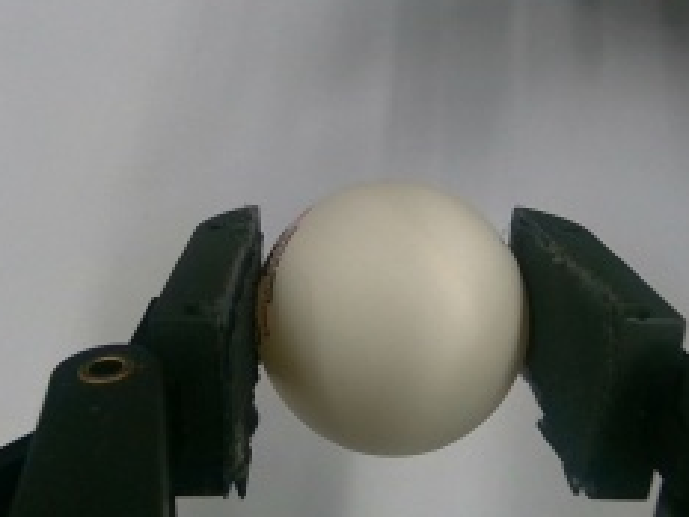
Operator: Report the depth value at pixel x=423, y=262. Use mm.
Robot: Approx. 70 millimetres
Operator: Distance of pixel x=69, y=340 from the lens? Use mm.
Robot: Approx. 236 millimetres
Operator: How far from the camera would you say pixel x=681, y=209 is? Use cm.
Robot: Approx. 22.7 centimetres
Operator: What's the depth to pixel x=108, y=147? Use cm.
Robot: Approx. 26.7 centimetres
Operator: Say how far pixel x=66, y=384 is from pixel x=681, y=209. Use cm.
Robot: Approx. 21.9 centimetres
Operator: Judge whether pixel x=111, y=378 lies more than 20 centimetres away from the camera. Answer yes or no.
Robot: No
